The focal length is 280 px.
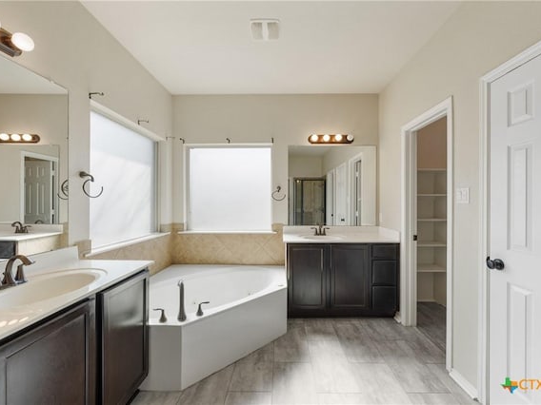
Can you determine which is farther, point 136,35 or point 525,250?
point 136,35

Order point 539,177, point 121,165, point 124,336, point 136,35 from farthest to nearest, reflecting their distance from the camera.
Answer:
point 121,165
point 136,35
point 124,336
point 539,177

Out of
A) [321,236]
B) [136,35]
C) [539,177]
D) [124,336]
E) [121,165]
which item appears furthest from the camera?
[321,236]

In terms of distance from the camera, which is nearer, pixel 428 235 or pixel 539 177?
pixel 539 177

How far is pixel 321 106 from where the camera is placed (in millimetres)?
3588

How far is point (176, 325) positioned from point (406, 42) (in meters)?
2.89

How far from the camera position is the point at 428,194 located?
337cm

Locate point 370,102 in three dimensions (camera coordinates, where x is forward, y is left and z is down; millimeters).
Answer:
(3568, -1291, -1287)

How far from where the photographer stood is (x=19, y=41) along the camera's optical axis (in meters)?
1.48

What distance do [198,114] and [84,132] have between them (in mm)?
1722

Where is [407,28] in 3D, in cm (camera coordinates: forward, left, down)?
(219, -108, -138)

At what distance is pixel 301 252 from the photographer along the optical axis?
306 centimetres

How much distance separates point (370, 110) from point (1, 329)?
12.3 ft

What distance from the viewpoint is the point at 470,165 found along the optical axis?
5.99 feet

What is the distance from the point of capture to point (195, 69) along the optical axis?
2933mm

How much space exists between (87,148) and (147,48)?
1.09m

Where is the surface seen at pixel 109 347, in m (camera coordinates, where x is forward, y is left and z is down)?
(1.48, 0.83, 0.75)

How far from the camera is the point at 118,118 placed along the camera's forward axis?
2606 millimetres

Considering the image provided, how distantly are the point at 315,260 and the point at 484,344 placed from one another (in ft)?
5.27

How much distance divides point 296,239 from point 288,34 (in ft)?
6.49

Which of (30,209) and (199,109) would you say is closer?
(30,209)

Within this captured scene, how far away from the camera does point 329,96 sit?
3576 mm

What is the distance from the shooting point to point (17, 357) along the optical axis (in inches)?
39.3
